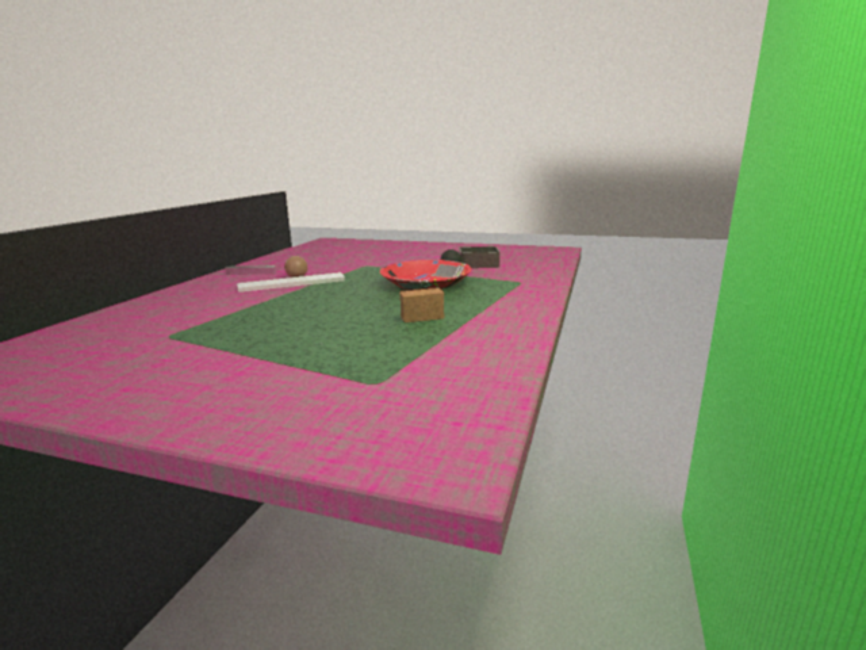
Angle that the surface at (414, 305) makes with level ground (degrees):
90 degrees
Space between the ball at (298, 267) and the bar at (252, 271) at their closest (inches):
1.8 in
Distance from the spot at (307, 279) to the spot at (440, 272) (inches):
8.8 in
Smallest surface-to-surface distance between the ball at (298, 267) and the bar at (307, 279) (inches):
0.3 in
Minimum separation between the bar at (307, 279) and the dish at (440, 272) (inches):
2.8 in
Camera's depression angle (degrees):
19 degrees
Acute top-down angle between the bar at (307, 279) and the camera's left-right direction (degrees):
21 degrees
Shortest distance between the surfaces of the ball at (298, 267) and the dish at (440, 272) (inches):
5.5 in
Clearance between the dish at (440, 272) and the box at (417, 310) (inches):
3.6 in
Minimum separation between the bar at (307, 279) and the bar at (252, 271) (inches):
3.1 in
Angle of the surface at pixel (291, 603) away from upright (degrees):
90 degrees
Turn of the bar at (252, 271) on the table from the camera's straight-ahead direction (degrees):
89 degrees
